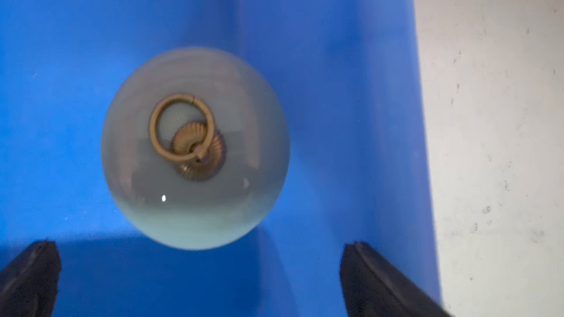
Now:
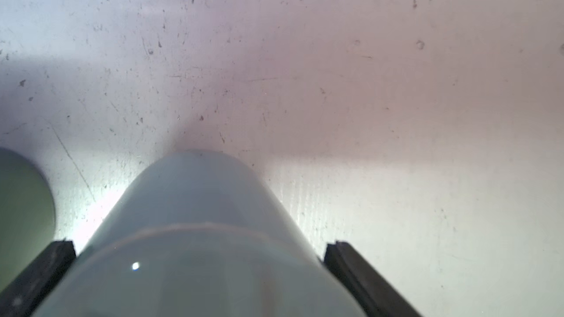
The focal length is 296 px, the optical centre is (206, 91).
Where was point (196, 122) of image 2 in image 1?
out of view
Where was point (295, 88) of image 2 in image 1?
out of view
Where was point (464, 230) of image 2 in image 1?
out of view
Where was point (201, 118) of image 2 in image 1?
out of view
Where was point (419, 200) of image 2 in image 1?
out of view
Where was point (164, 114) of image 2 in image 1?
out of view
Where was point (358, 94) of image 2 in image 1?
out of view
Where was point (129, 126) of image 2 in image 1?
out of view
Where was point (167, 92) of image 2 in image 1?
out of view
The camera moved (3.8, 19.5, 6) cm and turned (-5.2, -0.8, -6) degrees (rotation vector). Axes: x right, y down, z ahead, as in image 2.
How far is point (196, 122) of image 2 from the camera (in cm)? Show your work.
In image 1: out of view, so can't triangulate
Depth ≈ 16.7 cm
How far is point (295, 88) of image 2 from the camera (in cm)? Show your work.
In image 1: out of view, so can't triangulate
Depth ≈ 16.5 cm
